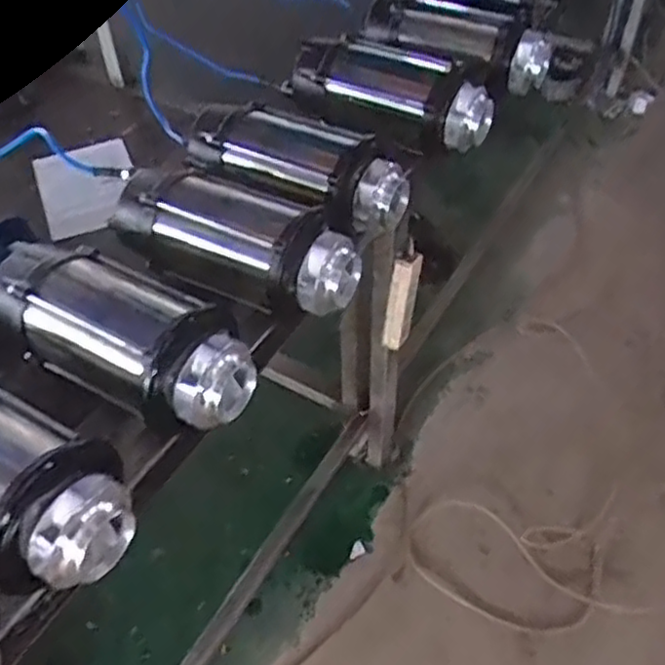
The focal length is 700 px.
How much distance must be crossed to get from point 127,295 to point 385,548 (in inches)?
38.80

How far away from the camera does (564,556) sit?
1.478 meters

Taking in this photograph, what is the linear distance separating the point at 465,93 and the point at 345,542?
1.046 metres

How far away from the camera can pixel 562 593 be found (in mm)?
1446

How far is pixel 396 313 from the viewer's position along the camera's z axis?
123.5 cm

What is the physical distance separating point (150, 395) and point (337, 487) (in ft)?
3.309

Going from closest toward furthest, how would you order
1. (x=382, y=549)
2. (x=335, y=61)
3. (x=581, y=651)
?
(x=335, y=61) → (x=581, y=651) → (x=382, y=549)

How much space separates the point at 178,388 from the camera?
68.7cm

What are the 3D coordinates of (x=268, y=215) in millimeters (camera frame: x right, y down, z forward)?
(-79, -145, 869)

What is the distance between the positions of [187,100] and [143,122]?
0.098 metres

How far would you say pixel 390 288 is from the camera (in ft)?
3.970

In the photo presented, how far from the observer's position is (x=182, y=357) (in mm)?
686

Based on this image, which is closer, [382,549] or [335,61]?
[335,61]

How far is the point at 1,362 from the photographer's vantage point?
0.835m

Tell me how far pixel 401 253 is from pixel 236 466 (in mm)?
714

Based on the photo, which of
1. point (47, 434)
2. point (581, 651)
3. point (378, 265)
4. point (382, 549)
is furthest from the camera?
point (382, 549)

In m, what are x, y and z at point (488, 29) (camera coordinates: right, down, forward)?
(0.257, -0.497, 1.147)

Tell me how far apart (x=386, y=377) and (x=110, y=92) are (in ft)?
2.485

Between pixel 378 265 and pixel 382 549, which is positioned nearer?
pixel 378 265

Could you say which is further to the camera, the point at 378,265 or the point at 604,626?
the point at 604,626

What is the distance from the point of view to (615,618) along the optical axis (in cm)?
137.5

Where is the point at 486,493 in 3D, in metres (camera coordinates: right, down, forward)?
(0.361, 0.380, 1.643)

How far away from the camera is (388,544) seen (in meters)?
1.526
